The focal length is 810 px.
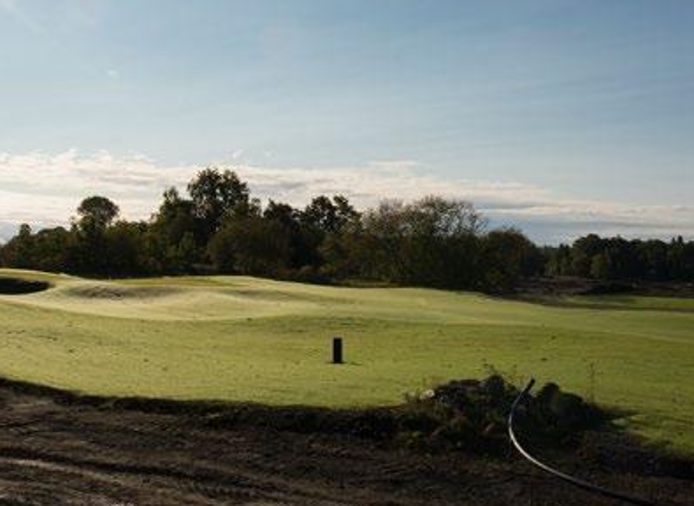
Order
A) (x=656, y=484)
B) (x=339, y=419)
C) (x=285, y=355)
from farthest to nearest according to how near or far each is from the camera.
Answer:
(x=285, y=355)
(x=339, y=419)
(x=656, y=484)

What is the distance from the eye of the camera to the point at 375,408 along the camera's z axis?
16.0 meters

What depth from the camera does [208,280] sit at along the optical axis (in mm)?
65916

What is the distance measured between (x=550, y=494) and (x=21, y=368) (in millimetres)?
15022

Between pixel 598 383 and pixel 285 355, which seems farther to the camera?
pixel 285 355

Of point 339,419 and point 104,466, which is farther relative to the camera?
point 339,419

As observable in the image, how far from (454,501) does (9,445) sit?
25.7 feet

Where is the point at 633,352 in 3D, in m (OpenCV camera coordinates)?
(8.69, 2.99, 25.03)

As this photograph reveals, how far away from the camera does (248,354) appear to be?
26059 millimetres

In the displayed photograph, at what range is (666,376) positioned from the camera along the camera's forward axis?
20.6 meters

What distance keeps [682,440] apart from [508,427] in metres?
2.90

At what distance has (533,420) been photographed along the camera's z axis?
1547 centimetres

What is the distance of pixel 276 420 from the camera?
15725mm

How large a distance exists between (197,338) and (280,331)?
340cm

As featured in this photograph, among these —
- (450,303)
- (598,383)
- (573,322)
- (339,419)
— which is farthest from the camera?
(450,303)

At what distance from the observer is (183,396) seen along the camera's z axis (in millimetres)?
17486

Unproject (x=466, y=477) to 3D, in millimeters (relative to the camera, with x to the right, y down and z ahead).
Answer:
(1878, 3517, 13115)

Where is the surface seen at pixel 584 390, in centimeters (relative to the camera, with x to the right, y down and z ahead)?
(507, 293, 1769)

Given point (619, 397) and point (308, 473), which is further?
point (619, 397)

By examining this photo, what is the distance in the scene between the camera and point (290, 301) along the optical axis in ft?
164

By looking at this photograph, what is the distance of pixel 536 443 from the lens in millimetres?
14701

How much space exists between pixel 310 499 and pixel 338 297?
42422 mm

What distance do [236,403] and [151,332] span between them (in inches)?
610
